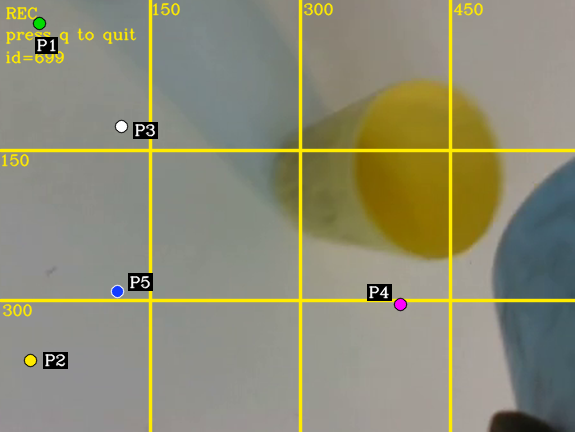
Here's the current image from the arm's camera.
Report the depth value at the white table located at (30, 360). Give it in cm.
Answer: 32 centimetres
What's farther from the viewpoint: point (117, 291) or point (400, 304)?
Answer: point (400, 304)
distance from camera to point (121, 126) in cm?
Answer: 35 centimetres
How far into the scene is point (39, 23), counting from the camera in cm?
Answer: 33 centimetres
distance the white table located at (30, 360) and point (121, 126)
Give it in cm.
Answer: 11 centimetres
